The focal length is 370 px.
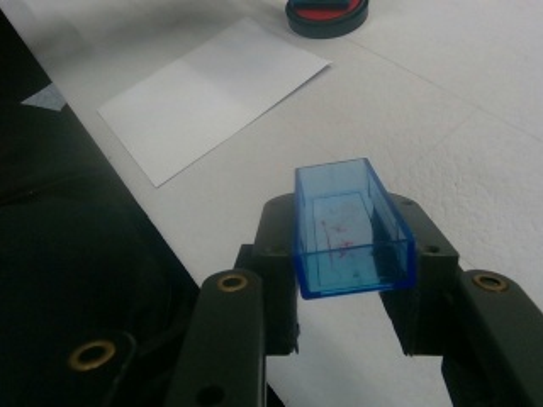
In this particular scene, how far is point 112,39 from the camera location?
0.35m

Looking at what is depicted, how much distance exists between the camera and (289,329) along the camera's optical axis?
79 millimetres

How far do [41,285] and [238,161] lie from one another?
138 millimetres

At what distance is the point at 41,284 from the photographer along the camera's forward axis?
9.12 inches

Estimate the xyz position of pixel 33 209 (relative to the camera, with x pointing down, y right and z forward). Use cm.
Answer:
(0.4, -16.3, 26.9)

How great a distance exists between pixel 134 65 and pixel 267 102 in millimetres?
135

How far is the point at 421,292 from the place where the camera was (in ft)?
0.24

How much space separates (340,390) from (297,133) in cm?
15.5

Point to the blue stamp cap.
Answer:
(348,228)

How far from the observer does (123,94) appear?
0.30 meters

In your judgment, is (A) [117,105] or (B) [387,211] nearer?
(B) [387,211]

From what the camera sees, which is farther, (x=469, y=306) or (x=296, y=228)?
(x=296, y=228)

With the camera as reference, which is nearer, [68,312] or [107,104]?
[68,312]

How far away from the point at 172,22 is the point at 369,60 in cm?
19.4

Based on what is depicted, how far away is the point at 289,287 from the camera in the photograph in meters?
0.08

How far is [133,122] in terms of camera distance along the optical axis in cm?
28.3

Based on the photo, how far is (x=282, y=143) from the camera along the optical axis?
24.2cm

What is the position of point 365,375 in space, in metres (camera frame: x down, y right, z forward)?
(0.075, 0.041, 0.158)
